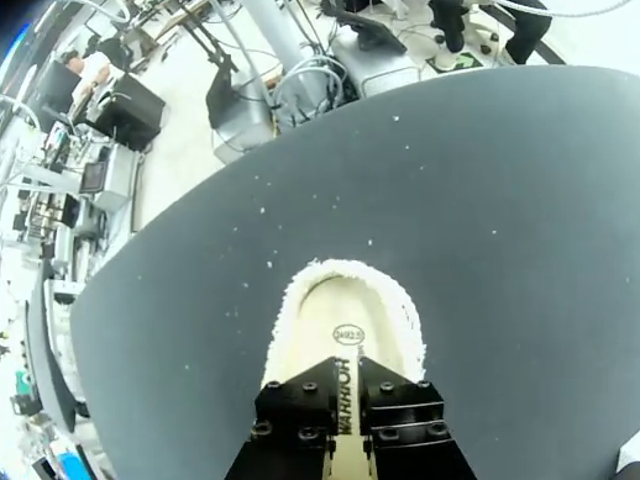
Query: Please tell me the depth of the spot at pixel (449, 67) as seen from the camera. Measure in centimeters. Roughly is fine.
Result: It's roughly 101 centimeters from the lens.
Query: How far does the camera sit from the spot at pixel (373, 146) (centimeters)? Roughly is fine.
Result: I'd estimate 18 centimeters.
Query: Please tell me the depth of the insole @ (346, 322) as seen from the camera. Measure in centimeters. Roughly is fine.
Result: Somewhere near 13 centimeters.
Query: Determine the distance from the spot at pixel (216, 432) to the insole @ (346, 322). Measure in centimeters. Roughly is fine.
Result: Estimated: 18 centimeters.
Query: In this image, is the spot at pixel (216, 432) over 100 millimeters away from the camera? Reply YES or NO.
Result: YES
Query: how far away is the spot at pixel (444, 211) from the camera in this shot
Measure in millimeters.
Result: Approximately 157 millimeters.
